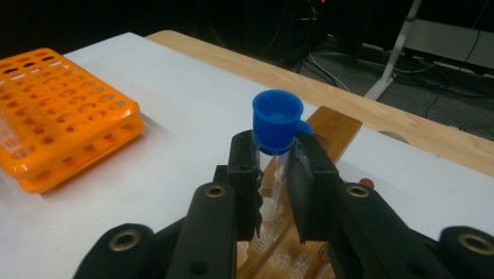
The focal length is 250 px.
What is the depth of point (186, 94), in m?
0.37
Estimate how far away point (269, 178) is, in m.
0.09
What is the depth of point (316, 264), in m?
0.18
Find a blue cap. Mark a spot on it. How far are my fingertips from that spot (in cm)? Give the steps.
Where the fingertips would meet: at (266, 154), depth ≈ 11.2 cm
Blue cap: at (276, 105), depth ≈ 7.5 cm
Ahead = object depth - fingertip depth = 7.5 - 11.2 = -3.7 cm
Right of the fingertips ≈ 0.0 cm
Down from the fingertips ≈ -1.7 cm
Total distance = √(ahead² + right² + down²) = √((-3.7)² + 0.0² + (-1.7)²) = 4.1 cm
